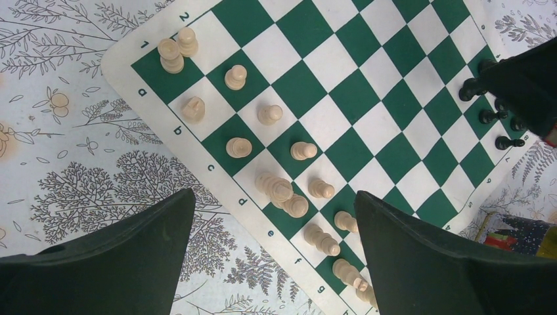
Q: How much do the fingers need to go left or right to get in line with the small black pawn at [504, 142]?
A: right by 248 millimeters
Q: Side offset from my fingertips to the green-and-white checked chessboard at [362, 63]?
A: right by 78 millimeters
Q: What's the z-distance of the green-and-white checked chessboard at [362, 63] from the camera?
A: about 257 millimeters
